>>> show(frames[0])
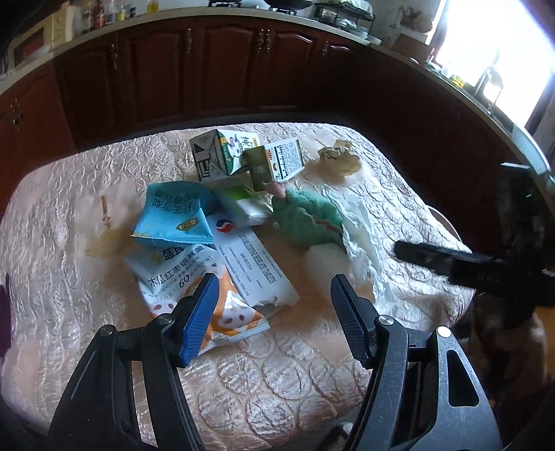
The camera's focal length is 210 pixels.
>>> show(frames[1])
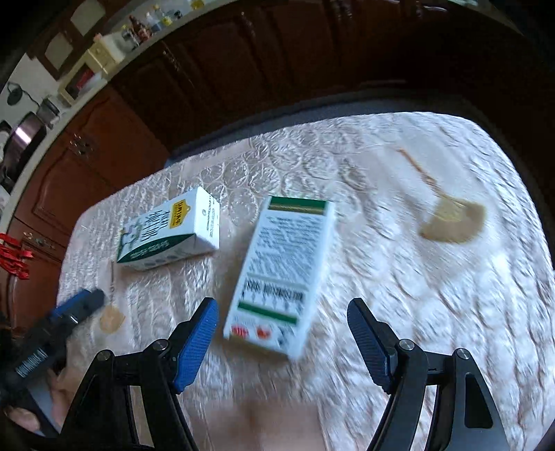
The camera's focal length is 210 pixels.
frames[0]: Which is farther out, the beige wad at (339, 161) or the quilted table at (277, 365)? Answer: The beige wad.
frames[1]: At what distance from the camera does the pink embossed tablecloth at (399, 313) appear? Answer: Roughly 118 millimeters.
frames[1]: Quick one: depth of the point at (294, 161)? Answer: Roughly 192 millimeters.
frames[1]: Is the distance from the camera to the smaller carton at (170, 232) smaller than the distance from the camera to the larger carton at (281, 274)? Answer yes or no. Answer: No.
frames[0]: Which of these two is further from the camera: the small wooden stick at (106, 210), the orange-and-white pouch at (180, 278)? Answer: The small wooden stick.
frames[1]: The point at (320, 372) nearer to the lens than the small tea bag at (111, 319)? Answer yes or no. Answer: Yes.
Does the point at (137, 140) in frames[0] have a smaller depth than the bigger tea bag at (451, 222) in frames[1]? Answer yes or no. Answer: No.
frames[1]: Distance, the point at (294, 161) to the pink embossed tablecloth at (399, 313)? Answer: Roughly 157 millimeters.
